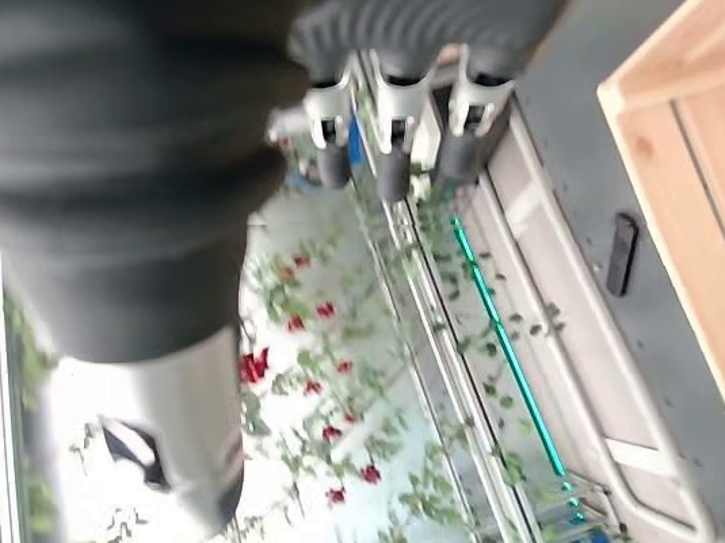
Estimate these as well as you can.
### How far away does the surface at (115, 102) sit from the point where this was shot?
1. 3 centimeters 2. 10 centimeters 3. 5 centimeters
3. 5 centimeters

### Which one's nearer, the surface at (178, 435) or the surface at (236, 278)?
1. the surface at (178, 435) 2. the surface at (236, 278)
2. the surface at (236, 278)

### The surface at (363, 27) — depth?
1. 4 centimeters 2. 8 centimeters
2. 8 centimeters

